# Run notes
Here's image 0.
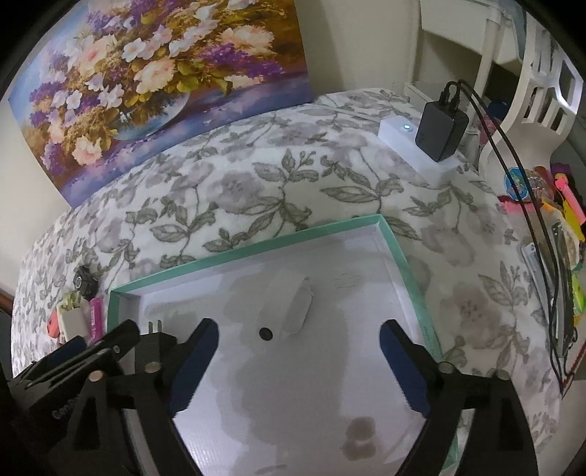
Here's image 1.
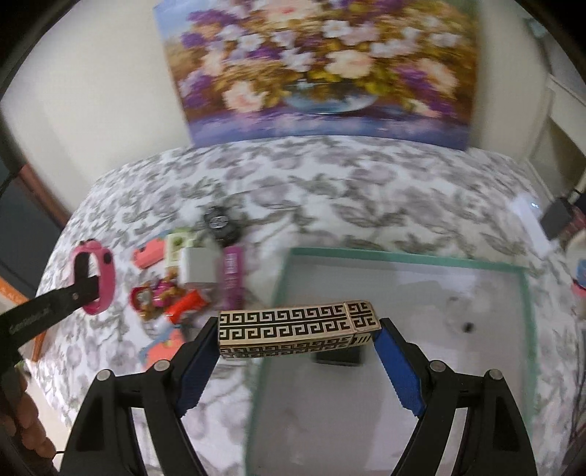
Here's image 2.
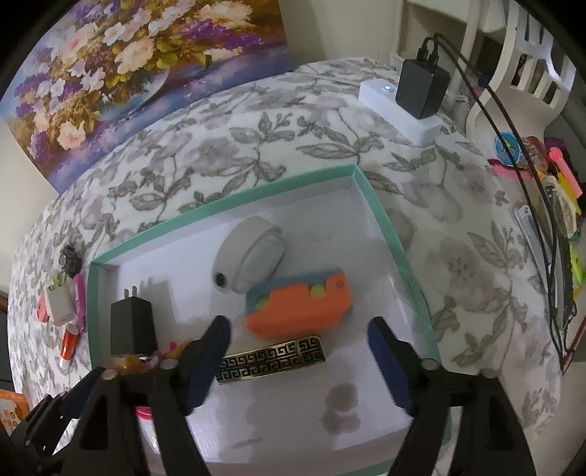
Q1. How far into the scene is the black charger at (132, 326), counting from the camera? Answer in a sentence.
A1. The distance from the camera to the black charger at (132, 326) is 142 mm.

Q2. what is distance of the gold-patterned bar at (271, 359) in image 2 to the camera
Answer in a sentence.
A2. Looking through the camera, the gold-patterned bar at (271, 359) in image 2 is about 138 mm away.

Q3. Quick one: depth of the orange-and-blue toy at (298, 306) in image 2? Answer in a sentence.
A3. The image puts the orange-and-blue toy at (298, 306) in image 2 at a depth of 144 mm.

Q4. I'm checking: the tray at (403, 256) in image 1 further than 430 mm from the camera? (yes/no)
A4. No.

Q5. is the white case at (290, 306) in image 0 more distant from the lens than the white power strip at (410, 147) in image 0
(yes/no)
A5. No.

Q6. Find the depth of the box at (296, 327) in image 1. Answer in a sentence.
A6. Along the camera's viewing axis, the box at (296, 327) in image 1 is 98 mm out.

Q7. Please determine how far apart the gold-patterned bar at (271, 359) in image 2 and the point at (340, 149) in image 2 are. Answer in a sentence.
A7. The vector from the gold-patterned bar at (271, 359) in image 2 to the point at (340, 149) in image 2 has a length of 207 mm.

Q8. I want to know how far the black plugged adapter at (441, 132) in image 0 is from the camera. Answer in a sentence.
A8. The image puts the black plugged adapter at (441, 132) in image 0 at a depth of 175 mm.

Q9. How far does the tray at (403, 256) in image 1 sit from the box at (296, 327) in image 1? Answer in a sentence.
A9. Going straight from the box at (296, 327) in image 1 to the tray at (403, 256) in image 1 covers 155 mm.

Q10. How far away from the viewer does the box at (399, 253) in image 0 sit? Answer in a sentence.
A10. The box at (399, 253) in image 0 appears at a camera distance of 170 mm.

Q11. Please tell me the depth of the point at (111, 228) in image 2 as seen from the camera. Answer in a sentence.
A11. The depth of the point at (111, 228) in image 2 is 218 mm.

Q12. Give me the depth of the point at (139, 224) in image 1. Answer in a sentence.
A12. The point at (139, 224) in image 1 has a depth from the camera of 337 mm.

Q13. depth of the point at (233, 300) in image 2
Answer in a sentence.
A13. The z-distance from the camera to the point at (233, 300) in image 2 is 170 mm.

